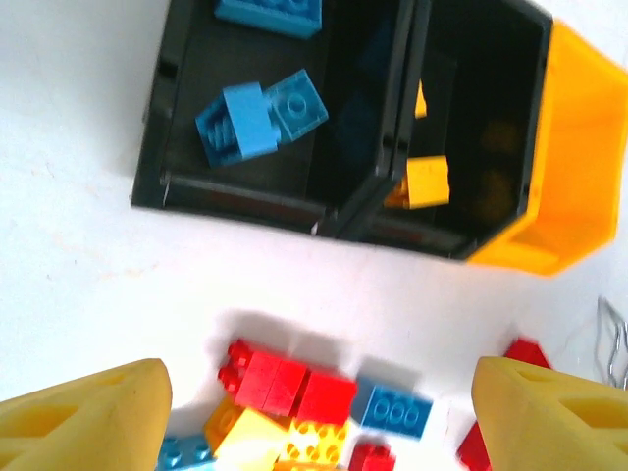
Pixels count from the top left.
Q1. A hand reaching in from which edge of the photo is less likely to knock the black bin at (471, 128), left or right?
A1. left

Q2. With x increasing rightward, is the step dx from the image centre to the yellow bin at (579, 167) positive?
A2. yes

